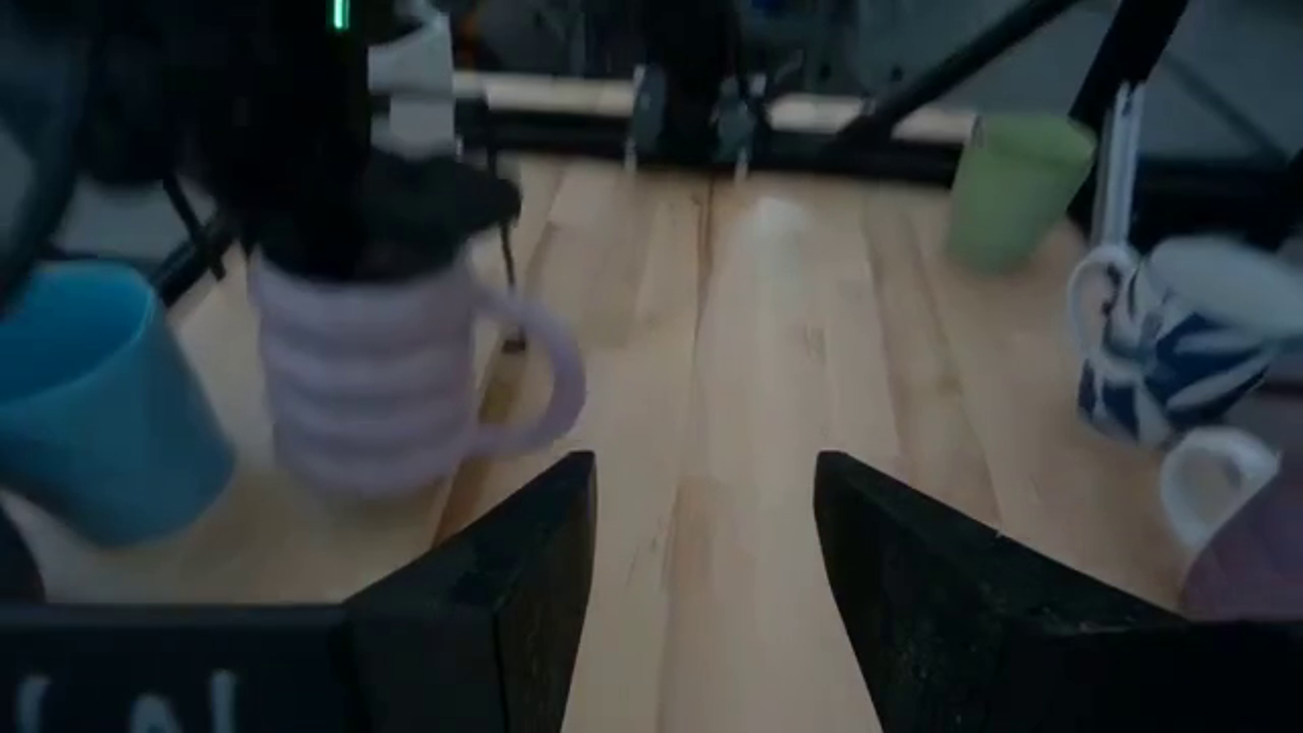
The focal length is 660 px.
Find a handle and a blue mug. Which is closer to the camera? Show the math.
Handle: pixel (1228, 444), depth ≈ 31.1 cm
Blue mug: pixel (115, 448), depth ≈ 26.0 cm
Depths: 26.0 < 31.1
Closer to the camera: blue mug
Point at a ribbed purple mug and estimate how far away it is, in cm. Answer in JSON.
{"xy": [363, 343], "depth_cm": 23.8}
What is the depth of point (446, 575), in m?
0.065
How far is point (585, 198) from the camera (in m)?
0.613
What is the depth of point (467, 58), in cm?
260.4
